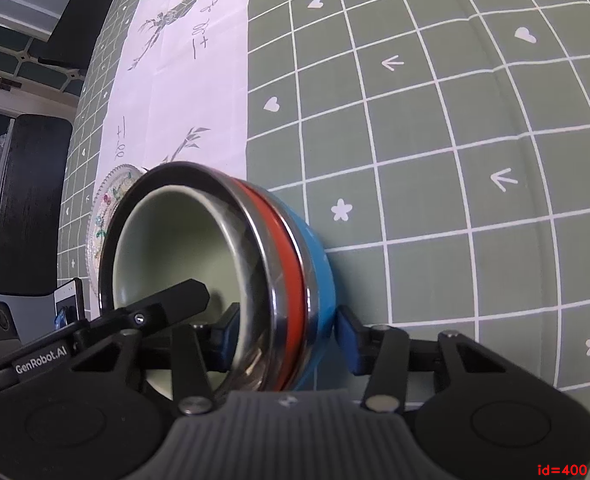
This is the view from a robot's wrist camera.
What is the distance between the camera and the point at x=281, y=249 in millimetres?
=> 111 millimetres.
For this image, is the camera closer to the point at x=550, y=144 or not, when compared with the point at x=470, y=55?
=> yes
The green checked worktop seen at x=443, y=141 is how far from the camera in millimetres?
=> Estimated at 168 millimetres.
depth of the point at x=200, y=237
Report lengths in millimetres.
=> Estimated at 158 millimetres.
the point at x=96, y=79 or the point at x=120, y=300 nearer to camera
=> The point at x=120, y=300 is nearer.
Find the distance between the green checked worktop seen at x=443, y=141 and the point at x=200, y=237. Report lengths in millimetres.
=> Best guess: 148 millimetres.
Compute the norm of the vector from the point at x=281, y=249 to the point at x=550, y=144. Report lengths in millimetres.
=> 162 millimetres or so.
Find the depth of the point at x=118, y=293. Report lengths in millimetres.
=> Somewhere near 155 millimetres.
